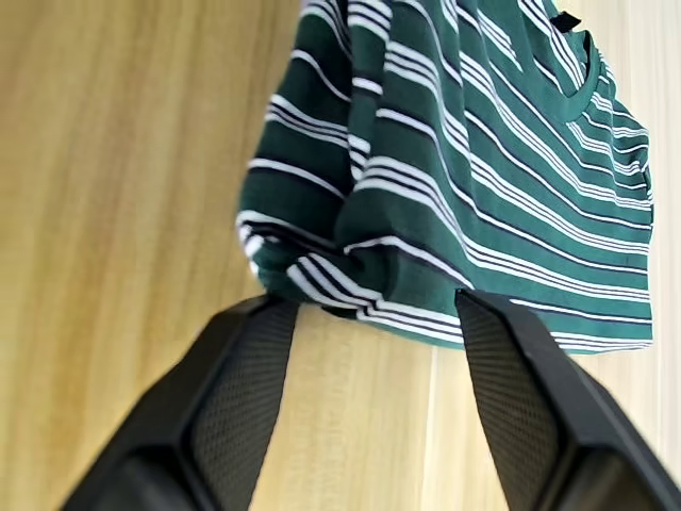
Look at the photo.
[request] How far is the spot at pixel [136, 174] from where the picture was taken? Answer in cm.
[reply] I'd estimate 9.6 centimeters.
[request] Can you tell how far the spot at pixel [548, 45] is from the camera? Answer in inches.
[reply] Depth: 8.2 inches.
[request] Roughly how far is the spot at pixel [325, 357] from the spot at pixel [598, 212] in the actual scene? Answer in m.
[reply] About 0.242 meters, straight-line.
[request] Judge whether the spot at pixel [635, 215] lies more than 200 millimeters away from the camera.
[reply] Yes
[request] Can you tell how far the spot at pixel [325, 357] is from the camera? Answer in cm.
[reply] That's 13.0 centimeters.
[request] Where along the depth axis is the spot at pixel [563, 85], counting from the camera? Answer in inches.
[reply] About 8.6 inches.
